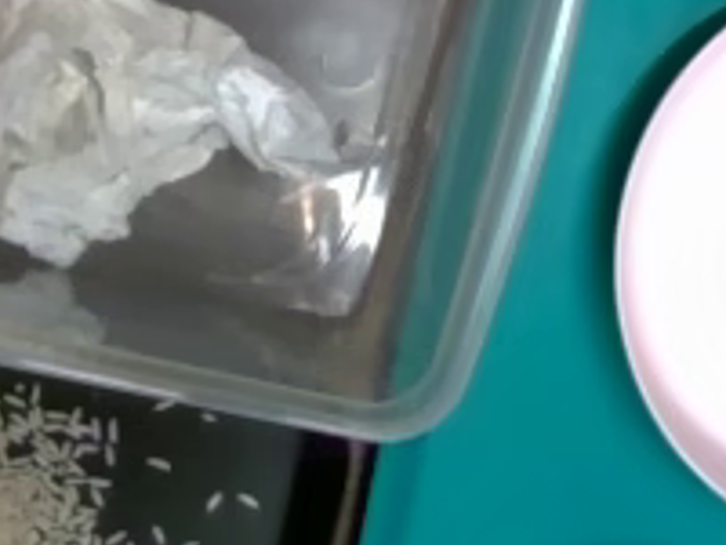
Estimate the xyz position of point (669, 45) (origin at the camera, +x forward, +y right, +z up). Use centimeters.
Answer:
(37.7, 10.1, 7.4)

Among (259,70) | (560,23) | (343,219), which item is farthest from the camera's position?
(343,219)

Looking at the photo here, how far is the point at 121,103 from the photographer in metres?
0.329

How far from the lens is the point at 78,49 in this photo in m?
0.318

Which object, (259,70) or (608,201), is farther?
(608,201)

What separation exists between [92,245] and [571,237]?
0.150m

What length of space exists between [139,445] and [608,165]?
0.563 ft

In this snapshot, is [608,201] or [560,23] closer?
[560,23]

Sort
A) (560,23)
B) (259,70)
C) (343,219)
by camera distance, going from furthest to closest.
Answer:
(343,219) → (259,70) → (560,23)

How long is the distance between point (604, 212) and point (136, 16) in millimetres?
160

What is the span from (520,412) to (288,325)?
0.081 m

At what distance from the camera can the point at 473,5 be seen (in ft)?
1.176

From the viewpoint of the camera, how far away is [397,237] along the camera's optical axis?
0.370 metres

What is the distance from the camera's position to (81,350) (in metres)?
0.276

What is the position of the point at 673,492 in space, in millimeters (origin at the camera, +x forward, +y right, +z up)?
(391, 103, -72)

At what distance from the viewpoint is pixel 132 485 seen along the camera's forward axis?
0.372m

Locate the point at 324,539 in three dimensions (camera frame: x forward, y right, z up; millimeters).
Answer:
(381, -11, -84)

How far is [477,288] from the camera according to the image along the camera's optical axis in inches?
10.76

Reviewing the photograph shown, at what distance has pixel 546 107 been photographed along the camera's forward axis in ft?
0.888

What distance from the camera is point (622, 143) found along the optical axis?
378 millimetres

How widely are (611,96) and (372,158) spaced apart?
81mm

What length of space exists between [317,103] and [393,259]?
0.178 ft
